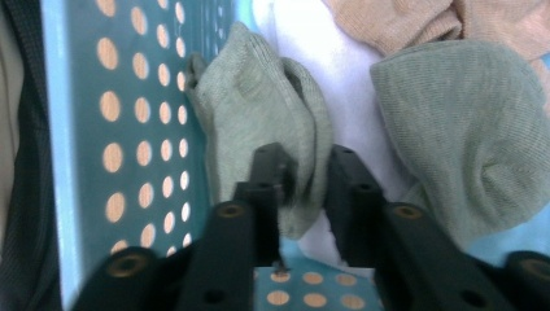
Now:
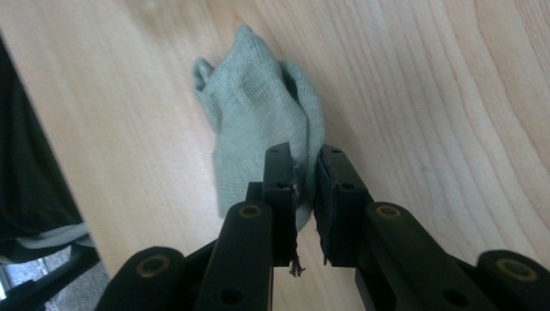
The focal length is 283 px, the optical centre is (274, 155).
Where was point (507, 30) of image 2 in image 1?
out of view
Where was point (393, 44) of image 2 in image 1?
out of view
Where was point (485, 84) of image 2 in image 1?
out of view
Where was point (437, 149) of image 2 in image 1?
out of view
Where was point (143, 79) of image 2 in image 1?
out of view
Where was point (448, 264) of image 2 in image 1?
on the gripper
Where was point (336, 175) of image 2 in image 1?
on the gripper
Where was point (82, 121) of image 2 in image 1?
out of view
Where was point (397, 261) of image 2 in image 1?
on the gripper
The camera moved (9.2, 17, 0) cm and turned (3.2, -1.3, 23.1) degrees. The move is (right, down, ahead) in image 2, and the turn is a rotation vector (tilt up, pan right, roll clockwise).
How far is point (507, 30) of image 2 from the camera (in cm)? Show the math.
Match in image 1: out of view, so can't triangulate
Depth by eye: about 14.1 cm
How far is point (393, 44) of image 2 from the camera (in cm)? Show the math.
Match in image 1: out of view, so can't triangulate
Depth by eye: about 14.4 cm
